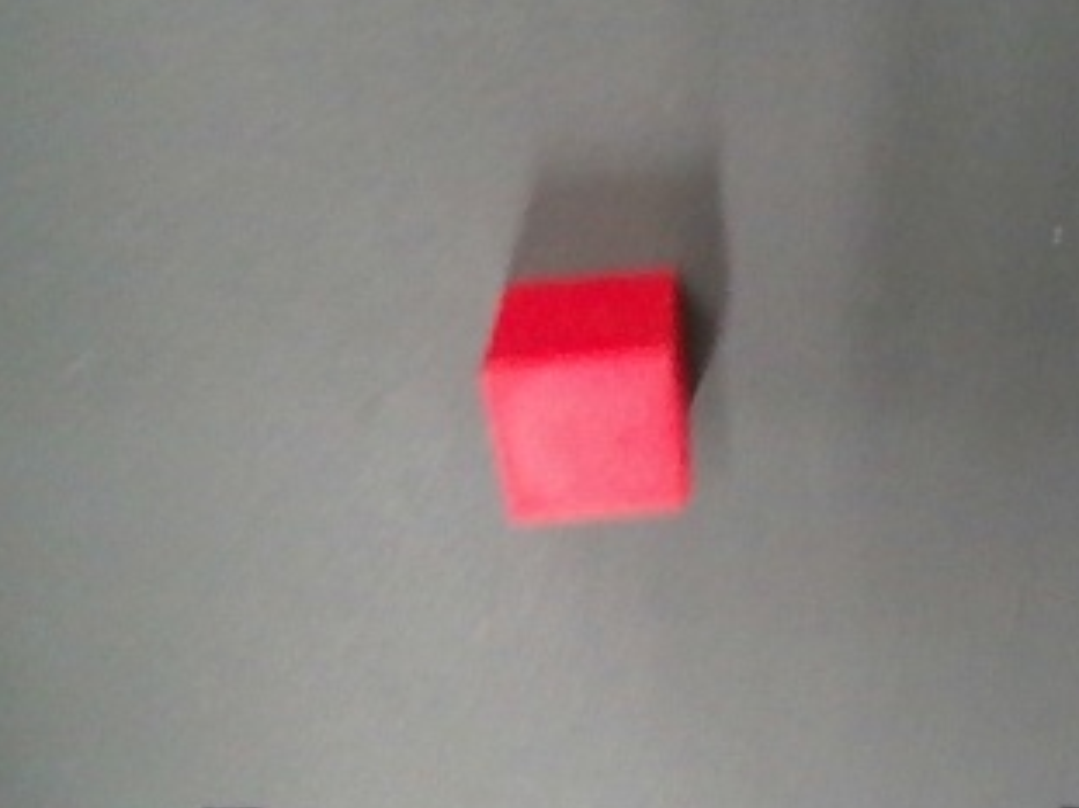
Prompt: Let me know the depth of the red cube. I need it in centimetres. Roughly is fine.
Response: approximately 25 centimeters

Prompt: Tell me how wide the red cube is. I need it in centimetres. Roughly is fine.
Response: approximately 4 centimeters

